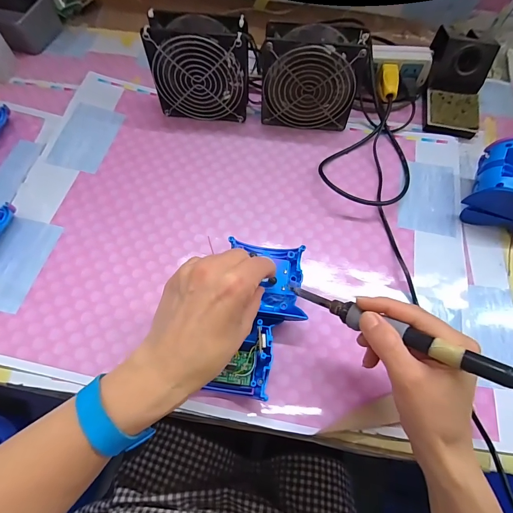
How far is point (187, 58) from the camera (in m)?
0.40
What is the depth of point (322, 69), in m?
0.40
